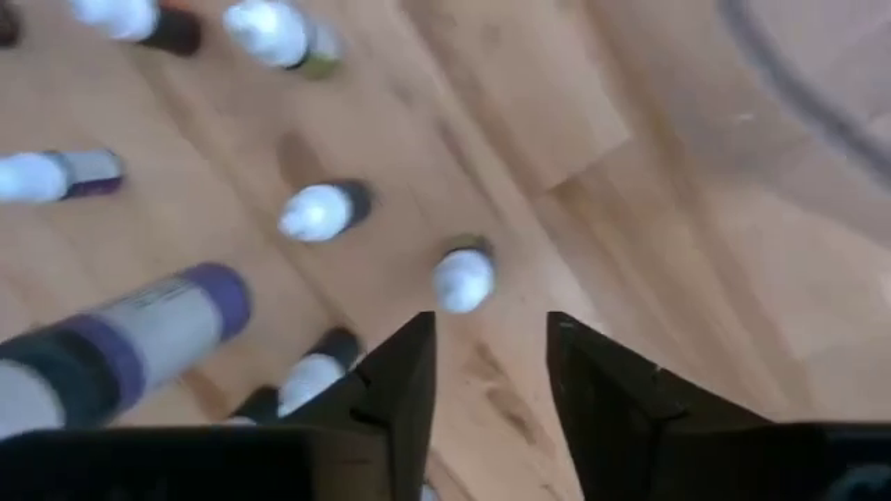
How far to the side of the end effector does the small white-capped bottle near <45, 176> lie?
1: 0.152m right
2: 0.152m left
2
Along the approach direction, how far is the small white-capped bottle near <45, 176> past the fingertips?
1: 0.096m
2: 0.058m
3: 0.160m
2
Which one, up or down in the camera frame, makes the tool point straight at the small white-capped bottle near <45, 176>?
1: down
2: up
2
